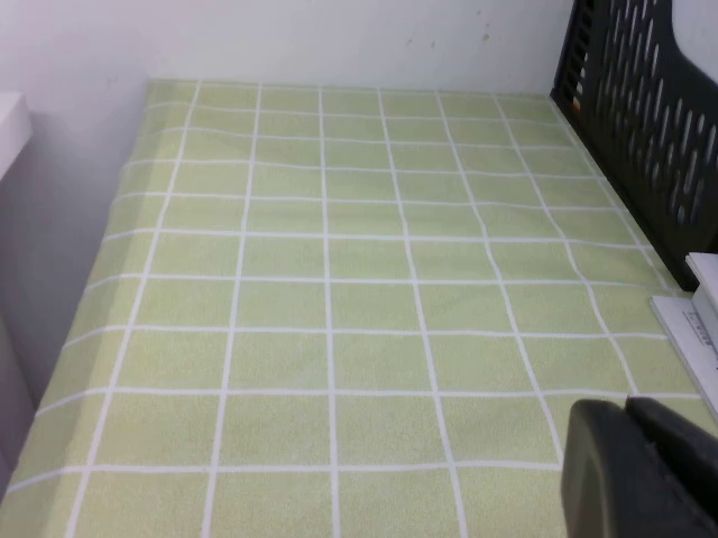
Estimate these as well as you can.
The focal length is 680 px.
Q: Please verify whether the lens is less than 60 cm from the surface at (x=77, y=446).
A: yes
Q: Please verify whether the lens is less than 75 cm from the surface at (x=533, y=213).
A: yes
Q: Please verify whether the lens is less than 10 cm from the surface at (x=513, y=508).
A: no
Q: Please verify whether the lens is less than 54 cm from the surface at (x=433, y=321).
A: yes
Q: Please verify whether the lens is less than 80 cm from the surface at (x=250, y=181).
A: yes
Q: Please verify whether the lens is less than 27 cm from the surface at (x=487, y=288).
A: no
